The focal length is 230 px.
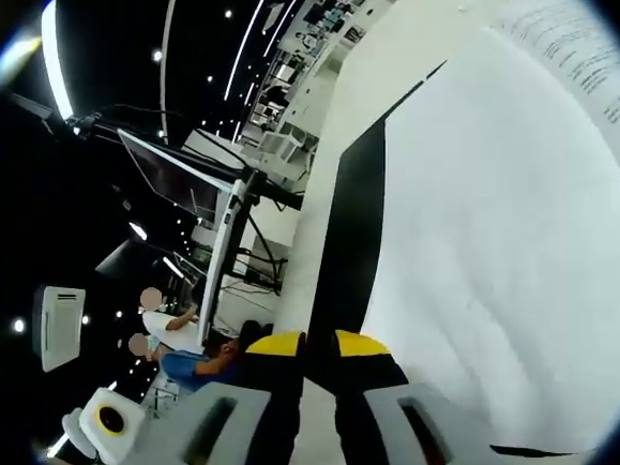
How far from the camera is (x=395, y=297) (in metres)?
0.145

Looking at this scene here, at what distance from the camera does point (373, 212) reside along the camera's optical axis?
0.698 feet

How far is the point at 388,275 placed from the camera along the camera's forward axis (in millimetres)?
162

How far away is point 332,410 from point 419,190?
0.200 metres

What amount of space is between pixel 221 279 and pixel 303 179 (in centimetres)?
311.8

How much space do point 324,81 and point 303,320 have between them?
2453mm

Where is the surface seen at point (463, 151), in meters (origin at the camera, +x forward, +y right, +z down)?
(0.123, 0.106, -0.057)

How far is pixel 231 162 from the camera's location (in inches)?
160.73

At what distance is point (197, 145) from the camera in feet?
12.960

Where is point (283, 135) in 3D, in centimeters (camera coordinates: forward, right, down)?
(280.6, -35.9, -129.2)

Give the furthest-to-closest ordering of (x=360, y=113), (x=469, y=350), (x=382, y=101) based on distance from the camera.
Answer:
(x=360, y=113) → (x=382, y=101) → (x=469, y=350)

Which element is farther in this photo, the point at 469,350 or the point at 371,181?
the point at 371,181

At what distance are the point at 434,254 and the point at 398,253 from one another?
0.035 meters

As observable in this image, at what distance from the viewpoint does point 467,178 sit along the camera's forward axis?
0.116 m

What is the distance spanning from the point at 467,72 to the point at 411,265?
0.177m

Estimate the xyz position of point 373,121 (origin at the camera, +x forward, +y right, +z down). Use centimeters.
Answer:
(28.4, 8.9, -15.7)

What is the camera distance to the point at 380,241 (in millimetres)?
187

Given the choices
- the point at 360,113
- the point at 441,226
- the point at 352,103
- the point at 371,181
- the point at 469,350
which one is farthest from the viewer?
the point at 352,103

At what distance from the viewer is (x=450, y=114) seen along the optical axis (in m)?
0.142

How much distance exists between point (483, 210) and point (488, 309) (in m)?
0.055

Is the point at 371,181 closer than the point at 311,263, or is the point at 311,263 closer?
the point at 371,181

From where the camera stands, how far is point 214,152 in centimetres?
402.5

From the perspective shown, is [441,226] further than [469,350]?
Yes
